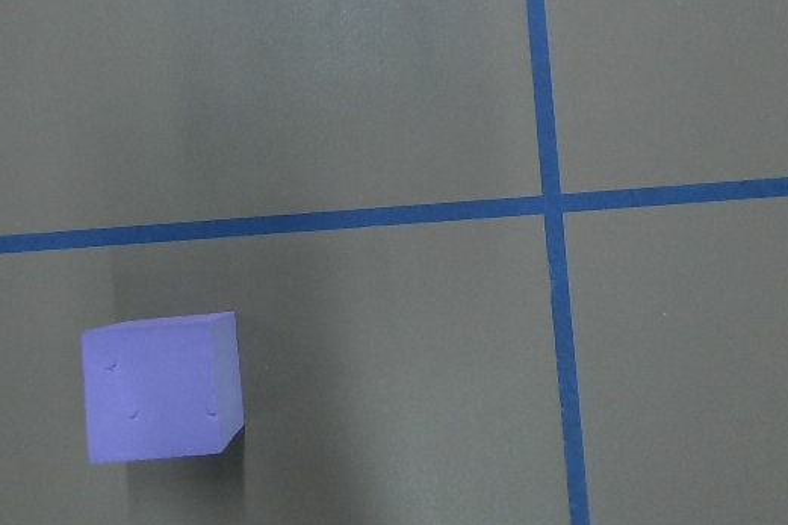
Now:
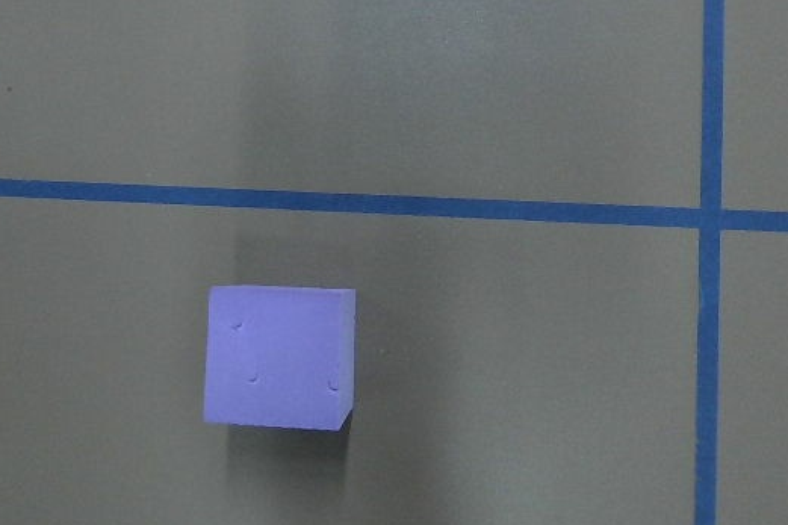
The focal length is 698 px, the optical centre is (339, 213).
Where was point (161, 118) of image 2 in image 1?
[22, 166]
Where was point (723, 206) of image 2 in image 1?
[563, 191]
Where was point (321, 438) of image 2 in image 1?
[215, 460]
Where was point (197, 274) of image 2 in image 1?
[77, 316]
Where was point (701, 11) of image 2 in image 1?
[524, 12]
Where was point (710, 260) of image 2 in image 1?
[556, 243]
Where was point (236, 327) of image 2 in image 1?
[112, 368]
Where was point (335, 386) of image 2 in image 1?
[213, 411]
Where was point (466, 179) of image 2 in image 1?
[327, 193]
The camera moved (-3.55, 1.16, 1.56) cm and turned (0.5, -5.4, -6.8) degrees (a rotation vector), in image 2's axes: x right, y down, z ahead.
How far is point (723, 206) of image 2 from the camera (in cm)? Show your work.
In image 1: (563, 191)
Lens distortion: small
With the camera's turn undone = (563, 191) rotated by (-0.5, 5.4, 6.8) degrees = (639, 228)
Disparity in x = 639 − 723 = -84 px
Pixels from centre = 639 − 339 = 300 px
Depth = (focal length × move right − pixels from centre × move ahead) / disparity = (698 × (-3.55) − 300 × 1.56) / (-84) = (-2477.9 − 468) / (-84) = -2945.9 / (-84) = 35.1 cm
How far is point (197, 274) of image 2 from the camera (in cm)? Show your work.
In image 1: (77, 316)
Lens distortion: small
With the camera's turn undone = (77, 316) rotated by (-0.5, 5.4, 6.8) degrees = (139, 292)
Disparity in x = 139 − 197 = -58 px
Pixels from centre = 139 − 339 = -200 px
Depth = (focal length × move right − pixels from centre × move ahead) / disparity = (698 × (-3.55) − (-200) × 1.56) / (-58) = (-2477.9 − (-312)) / (-58) = -2165.9 / (-58) = 37.3 cm
